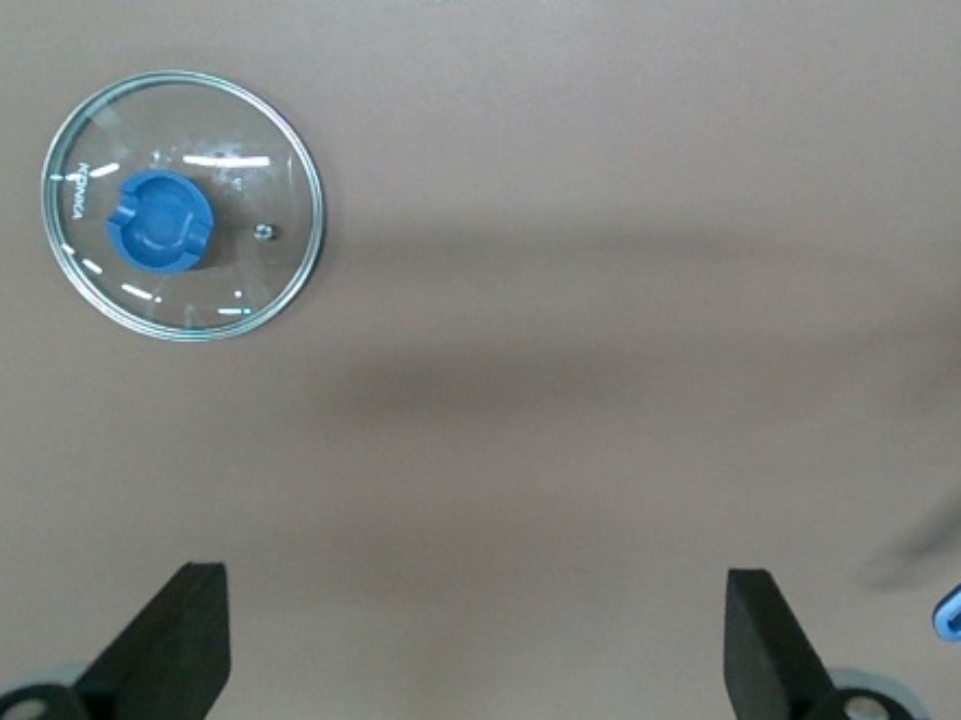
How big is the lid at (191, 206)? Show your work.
True size ≈ 17.6 cm
Opposite edges: (44, 206), (322, 206)
Size in the image = 322 - 44 = 278 px
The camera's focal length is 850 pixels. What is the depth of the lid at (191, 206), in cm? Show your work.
Depth = focal length * true size / size in the image = 850 * 17.6 / 278 = 53.8 cm
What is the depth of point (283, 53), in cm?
52.4
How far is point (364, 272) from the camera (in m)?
0.560
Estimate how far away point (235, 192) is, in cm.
54.1
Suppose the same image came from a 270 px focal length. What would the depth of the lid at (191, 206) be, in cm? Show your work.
Depth = focal length * true size / size in the image = 270 * 17.6 / 278 = 17.1 cm
